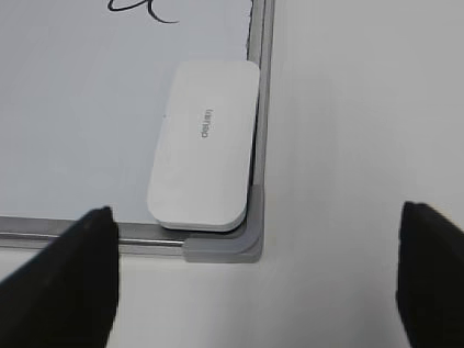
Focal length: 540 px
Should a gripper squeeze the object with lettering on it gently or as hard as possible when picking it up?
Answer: Gently
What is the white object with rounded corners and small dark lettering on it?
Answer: It is a flat white block that looks like an eraser.
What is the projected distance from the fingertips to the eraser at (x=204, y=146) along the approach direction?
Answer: Roughly 21.2 centimeters ahead of the tips.
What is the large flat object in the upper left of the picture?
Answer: It is a whiteboard with a grey frame.
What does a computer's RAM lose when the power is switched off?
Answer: The data stored in it
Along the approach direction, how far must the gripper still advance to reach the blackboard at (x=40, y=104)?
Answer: The blackboard at (x=40, y=104): 28.3 centimeters.
